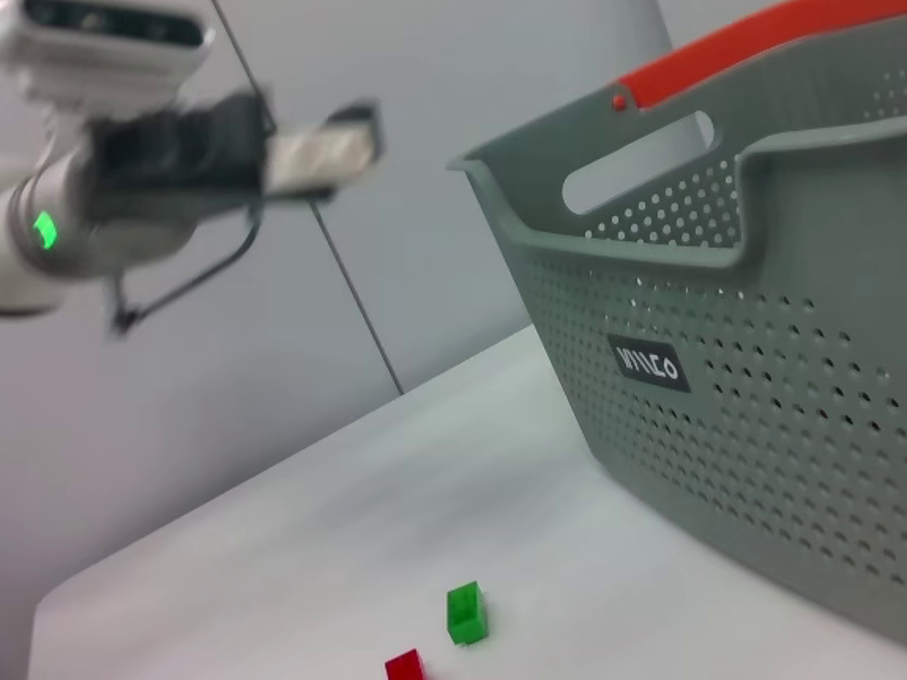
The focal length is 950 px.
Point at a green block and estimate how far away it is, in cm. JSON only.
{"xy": [467, 612], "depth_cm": 45.1}
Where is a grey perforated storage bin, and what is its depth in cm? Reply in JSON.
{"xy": [773, 328], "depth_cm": 30.6}
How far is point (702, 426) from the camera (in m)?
0.381
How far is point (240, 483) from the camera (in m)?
0.790
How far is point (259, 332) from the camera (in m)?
0.780
